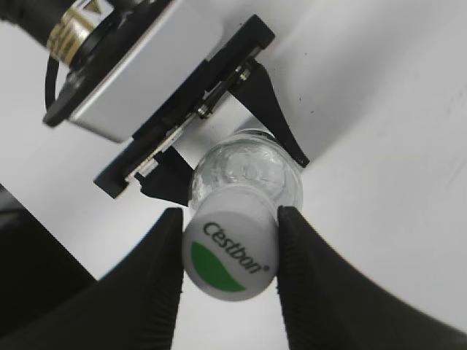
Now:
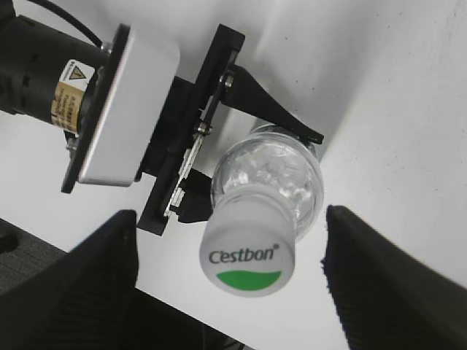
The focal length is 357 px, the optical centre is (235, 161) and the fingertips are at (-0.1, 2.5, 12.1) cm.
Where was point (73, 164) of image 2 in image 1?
[69, 100]
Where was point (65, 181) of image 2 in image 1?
[53, 113]
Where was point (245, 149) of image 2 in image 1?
[239, 146]
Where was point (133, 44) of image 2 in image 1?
[179, 5]
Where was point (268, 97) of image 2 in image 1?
[275, 104]
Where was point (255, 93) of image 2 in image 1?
[266, 96]
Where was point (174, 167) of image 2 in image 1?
[157, 137]
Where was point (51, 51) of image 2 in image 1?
out of view
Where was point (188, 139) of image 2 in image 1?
[183, 116]
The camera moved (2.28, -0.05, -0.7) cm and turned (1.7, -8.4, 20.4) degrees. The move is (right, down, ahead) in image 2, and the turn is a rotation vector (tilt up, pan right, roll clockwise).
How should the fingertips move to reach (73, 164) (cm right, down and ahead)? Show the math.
In image 1: (69, 100)
Lens distortion: small
Without the rotation = (69, 100) rotated by (-1.7, 8.4, -20.4) degrees = (120, 163)
Disparity in x = 120 - 73 = 47 px
Pixels from centre = 120 - 235 = -115 px
Depth = (focal length · move right - pixels from centre · move ahead) / disparity = (357 · 2.28 - (-115) · (-0.7)) / 47 = (813.96 - 80.5) / 47 = 733.46 / 47 = 15.6 cm
Right of the camera = (x - centre x) · depth / focal length = (73 - 235) · 15.6 / 357 = -7.1 cm
Down from the camera = (y - centre y) · depth / focal length = (164 - 161) · 15.6 / 357 = 0.1 cm
From the fingertips = (right, down, depth) - fingertips = (-7.1, 0.1, 15.6) - (-0.1, 2.5, 12.1) = (-7.0, -2.4, 3.5) cm
Between the fingers? no
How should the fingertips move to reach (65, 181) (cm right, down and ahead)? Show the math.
In image 1: (53, 113)
Lens distortion: small
Without the rotation = (53, 113) rotated by (-1.7, 8.4, -20.4) degrees = (111, 180)
Disparity in x = 111 - 65 = 46 px
Pixels from centre = 111 - 235 = -124 px
Depth = (focal length · move right - pixels from centre · move ahead) / disparity = (357 · 2.28 - (-124) · (-0.7)) / 46 = (813.96 - 86.8) / 46 = 727.16 / 46 = 15.8 cm
Right of the camera = (x - centre x) · depth / focal length = (65 - 235) · 15.8 / 357 = -7.5 cm
Down from the camera = (y - centre y) · depth / focal length = (181 - 161) · 15.8 / 357 = 0.9 cm
From the fingertips = (right, down, depth) - fingertips = (-7.5, 0.9, 15.8) - (-0.1, 2.5, 12.1) = (-7.4, -1.6, 3.7) cm
Between the fingers? no
